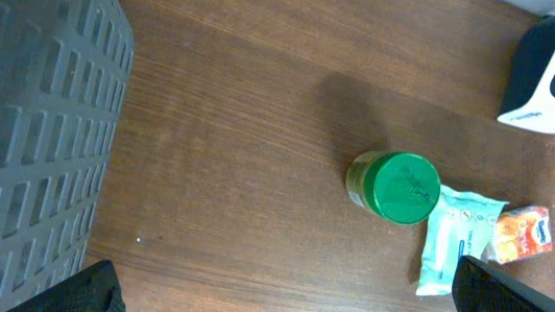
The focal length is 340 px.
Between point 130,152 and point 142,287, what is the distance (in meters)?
0.143

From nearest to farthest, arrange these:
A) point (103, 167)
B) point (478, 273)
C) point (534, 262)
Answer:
point (478, 273)
point (103, 167)
point (534, 262)

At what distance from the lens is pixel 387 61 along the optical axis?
0.388m

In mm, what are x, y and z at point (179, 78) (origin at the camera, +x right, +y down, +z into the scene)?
(-103, -82, 362)

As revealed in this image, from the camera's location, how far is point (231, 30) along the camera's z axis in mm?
368

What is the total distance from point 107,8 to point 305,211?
0.264 meters

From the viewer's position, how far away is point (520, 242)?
38.3 cm

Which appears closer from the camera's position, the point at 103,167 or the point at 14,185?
the point at 14,185

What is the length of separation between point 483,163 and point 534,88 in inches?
4.01

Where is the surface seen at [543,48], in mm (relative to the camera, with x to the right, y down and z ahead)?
(288, -117, 354)

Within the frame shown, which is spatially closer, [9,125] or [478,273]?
[478,273]

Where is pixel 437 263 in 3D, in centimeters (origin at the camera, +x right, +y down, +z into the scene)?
(18.5, 12.4, 38.3)

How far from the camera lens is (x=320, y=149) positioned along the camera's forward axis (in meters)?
0.381

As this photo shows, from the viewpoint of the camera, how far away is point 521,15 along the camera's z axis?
407 millimetres

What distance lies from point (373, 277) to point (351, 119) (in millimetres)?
186

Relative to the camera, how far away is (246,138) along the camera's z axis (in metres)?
0.372

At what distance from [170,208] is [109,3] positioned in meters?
0.204

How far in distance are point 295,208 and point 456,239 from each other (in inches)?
7.40

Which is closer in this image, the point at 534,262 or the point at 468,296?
the point at 468,296

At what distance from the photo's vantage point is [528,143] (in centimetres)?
41.1

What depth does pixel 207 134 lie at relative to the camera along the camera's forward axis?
1.202 ft

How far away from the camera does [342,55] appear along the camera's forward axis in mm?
382

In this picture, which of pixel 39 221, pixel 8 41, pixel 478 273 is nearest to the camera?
pixel 478 273
